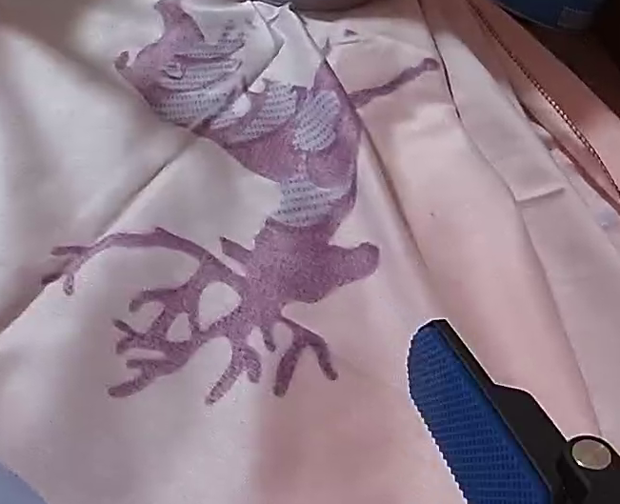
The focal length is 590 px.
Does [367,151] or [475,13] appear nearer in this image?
[367,151]

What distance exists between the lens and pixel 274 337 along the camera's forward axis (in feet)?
0.657

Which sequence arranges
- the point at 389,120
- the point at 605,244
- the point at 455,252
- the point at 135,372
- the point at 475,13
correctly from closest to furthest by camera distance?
the point at 135,372 → the point at 455,252 → the point at 605,244 → the point at 389,120 → the point at 475,13

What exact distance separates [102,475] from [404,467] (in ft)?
0.307

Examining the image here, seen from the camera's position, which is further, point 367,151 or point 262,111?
point 262,111

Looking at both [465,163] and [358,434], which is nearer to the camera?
[358,434]

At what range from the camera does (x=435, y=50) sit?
0.302m

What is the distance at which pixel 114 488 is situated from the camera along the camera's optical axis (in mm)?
161

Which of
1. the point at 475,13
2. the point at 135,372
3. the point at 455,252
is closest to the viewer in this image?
the point at 135,372

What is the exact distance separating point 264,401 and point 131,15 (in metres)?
0.219

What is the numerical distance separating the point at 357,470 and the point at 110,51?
224 mm

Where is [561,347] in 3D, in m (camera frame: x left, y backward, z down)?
(-0.097, -0.207, 0.038)

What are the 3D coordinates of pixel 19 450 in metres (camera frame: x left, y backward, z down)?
(0.085, -0.159, 0.065)

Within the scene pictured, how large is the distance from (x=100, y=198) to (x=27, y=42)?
0.367 feet

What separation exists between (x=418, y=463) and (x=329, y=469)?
2.9 cm

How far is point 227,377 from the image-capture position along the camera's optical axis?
0.624 ft

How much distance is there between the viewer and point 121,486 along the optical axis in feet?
0.532

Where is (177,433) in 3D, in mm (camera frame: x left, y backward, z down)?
(39, -176, 58)

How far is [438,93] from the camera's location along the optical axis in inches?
11.30

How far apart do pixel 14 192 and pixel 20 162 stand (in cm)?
1.6

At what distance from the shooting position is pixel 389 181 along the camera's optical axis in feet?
0.786

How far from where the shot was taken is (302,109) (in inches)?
10.47

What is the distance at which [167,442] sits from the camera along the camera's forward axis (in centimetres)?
17.4
